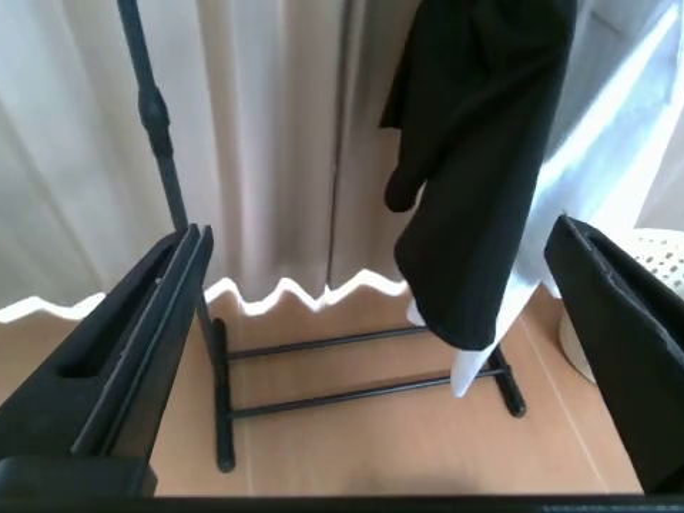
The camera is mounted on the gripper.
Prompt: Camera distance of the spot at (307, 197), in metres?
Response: 1.077 meters

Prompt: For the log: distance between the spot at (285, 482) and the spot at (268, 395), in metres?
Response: 0.224 meters

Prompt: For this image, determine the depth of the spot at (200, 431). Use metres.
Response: 1.158 meters

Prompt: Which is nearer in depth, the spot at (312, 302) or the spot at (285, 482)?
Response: the spot at (285, 482)

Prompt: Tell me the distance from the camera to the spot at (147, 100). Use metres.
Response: 0.563 meters

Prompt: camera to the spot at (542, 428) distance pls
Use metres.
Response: 1.202 meters

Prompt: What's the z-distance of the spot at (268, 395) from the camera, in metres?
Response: 1.228 meters

